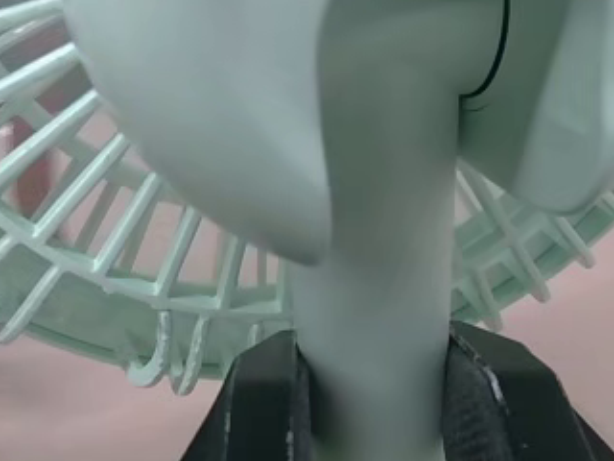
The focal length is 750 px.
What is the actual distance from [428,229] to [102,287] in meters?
0.044

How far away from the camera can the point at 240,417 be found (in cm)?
6.8

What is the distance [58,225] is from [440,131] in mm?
49

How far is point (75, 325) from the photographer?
9.9 cm

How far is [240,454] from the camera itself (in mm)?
65

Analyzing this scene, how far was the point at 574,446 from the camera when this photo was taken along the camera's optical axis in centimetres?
6.5

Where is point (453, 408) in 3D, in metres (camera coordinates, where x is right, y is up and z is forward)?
(0.016, -0.020, 0.082)

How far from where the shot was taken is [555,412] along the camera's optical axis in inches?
2.70

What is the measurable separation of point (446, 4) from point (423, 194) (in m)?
0.018

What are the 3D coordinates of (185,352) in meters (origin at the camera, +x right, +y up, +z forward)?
(-0.017, -0.017, 0.104)

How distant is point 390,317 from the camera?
0.079 m

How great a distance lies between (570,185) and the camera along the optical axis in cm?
6.4

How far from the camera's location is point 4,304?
94 mm

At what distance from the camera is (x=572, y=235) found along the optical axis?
0.347 feet

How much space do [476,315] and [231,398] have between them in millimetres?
50

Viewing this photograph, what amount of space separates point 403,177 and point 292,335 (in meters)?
0.023

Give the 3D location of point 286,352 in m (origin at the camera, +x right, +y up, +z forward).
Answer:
(-0.002, -0.013, 0.078)
